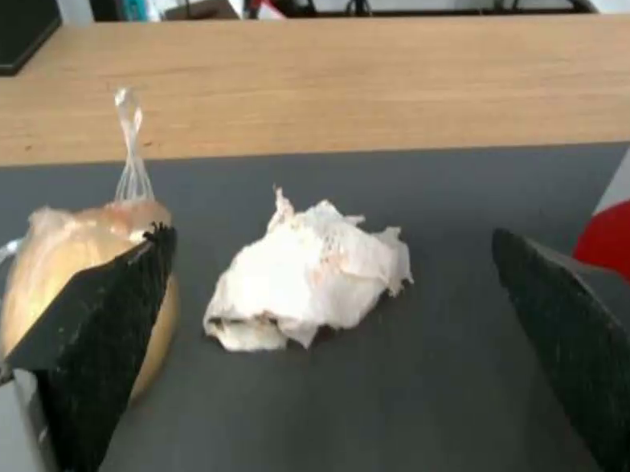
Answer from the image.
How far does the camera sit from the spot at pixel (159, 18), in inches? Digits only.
30.6
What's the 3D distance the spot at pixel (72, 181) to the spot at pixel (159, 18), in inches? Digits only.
23.4
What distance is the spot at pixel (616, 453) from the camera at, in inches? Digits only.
3.1
